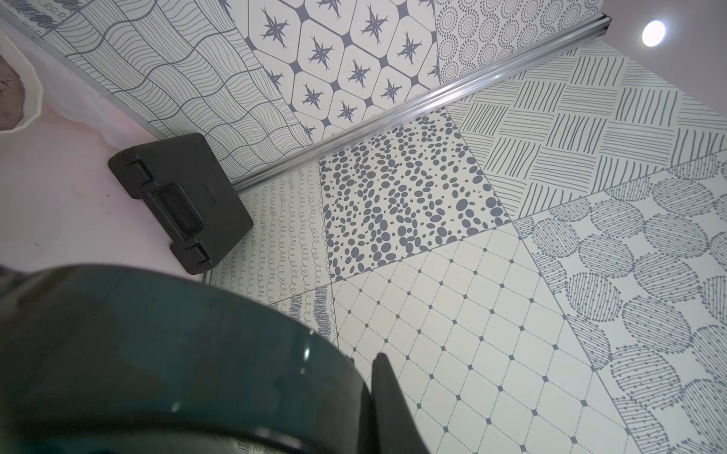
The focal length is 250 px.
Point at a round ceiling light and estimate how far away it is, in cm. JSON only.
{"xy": [655, 30], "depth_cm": 48.8}
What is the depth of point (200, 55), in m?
0.46
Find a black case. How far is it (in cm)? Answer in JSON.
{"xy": [170, 172], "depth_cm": 45.7}
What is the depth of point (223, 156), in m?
0.65
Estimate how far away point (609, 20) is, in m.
0.53
